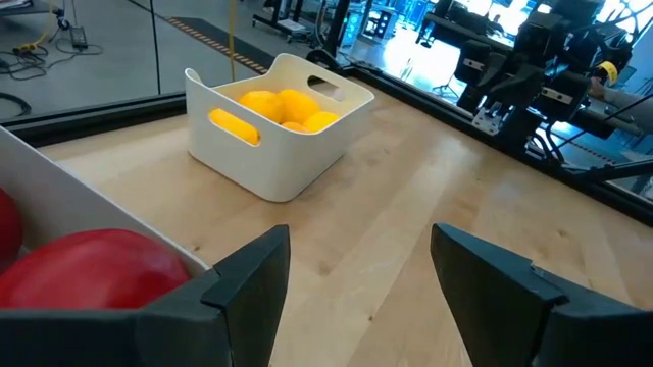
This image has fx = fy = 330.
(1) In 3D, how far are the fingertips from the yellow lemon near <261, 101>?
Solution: around 11.8 inches
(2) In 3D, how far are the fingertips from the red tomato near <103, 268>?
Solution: around 3.3 inches
